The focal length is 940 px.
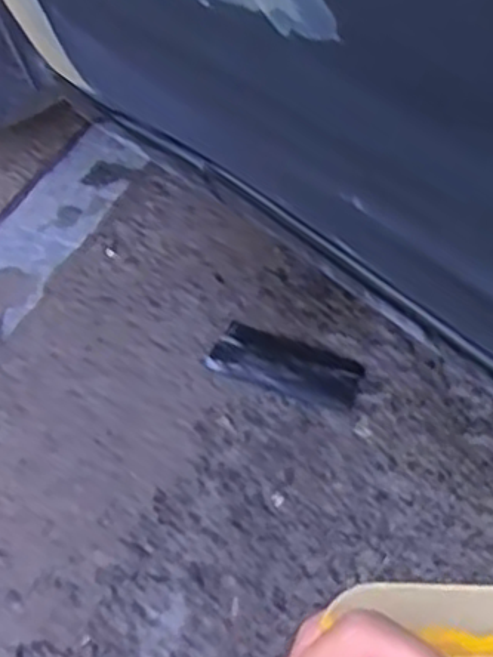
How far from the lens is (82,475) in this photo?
2.766 ft

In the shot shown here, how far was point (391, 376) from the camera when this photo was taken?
0.863m

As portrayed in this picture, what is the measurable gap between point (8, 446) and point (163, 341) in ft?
0.546

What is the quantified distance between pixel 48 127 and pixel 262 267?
356mm

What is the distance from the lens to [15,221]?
3.326ft

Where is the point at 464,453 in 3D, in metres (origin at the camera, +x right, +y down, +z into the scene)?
(0.187, 0.107, 0.806)

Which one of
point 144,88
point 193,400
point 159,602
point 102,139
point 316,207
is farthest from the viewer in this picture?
point 102,139

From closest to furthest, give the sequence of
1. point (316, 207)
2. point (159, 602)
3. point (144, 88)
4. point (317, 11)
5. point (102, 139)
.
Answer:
point (317, 11), point (316, 207), point (144, 88), point (159, 602), point (102, 139)

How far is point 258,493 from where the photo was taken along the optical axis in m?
0.794

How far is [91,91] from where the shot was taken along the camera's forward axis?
0.694m

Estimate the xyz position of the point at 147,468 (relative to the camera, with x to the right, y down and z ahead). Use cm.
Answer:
(-8.5, 12.0, 84.0)

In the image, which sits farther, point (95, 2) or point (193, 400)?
point (193, 400)

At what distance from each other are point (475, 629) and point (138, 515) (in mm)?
547

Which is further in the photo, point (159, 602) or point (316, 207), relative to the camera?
point (159, 602)

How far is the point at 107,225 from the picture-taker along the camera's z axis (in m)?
1.004

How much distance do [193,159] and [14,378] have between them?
1.139 feet

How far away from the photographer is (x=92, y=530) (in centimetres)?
81.1

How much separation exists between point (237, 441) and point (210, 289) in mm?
177

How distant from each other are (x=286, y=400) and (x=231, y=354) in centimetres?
7.0

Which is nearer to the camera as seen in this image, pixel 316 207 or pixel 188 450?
pixel 316 207

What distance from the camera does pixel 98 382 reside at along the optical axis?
2.920 ft

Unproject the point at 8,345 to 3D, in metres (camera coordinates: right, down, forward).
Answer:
(-0.233, 0.015, 0.944)

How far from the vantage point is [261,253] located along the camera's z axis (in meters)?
0.954
